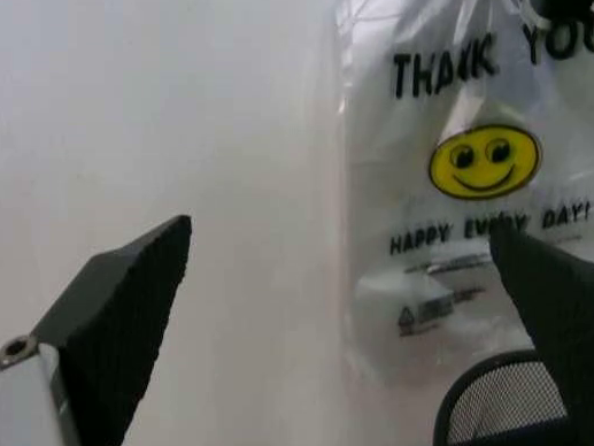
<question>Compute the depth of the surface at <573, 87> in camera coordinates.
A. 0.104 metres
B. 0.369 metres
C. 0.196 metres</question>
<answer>B</answer>
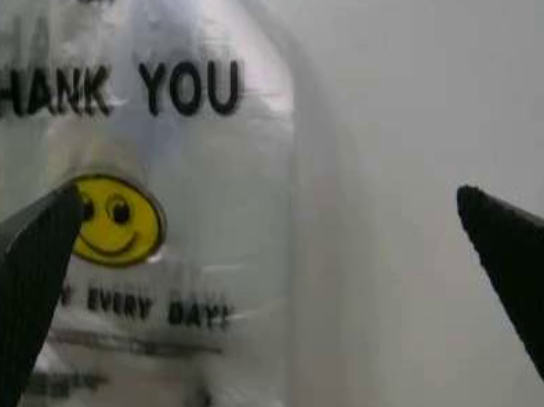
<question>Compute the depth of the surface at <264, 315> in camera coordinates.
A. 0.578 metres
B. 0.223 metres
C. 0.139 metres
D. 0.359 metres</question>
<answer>D</answer>
